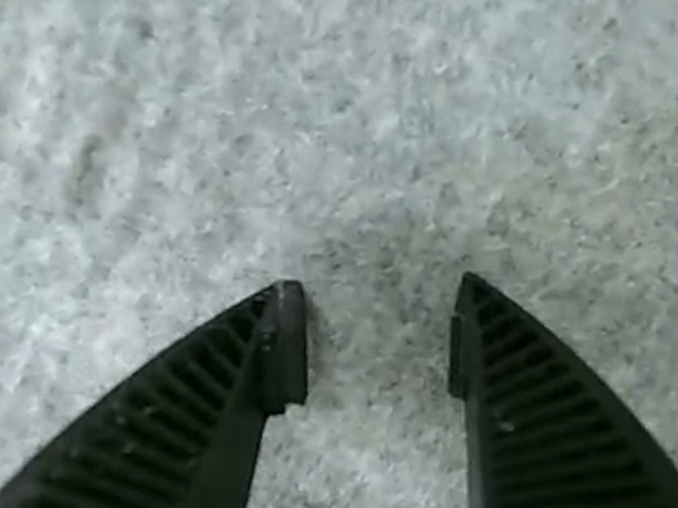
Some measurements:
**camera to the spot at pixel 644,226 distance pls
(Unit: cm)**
12.1 cm.

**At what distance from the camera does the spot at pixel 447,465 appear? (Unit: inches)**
5.2 in.

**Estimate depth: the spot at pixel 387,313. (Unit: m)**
0.125 m.

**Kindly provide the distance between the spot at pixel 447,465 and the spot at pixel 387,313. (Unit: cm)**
2.7 cm.

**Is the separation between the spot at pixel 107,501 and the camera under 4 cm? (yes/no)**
No.

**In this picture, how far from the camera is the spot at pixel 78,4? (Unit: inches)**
4.4 in.

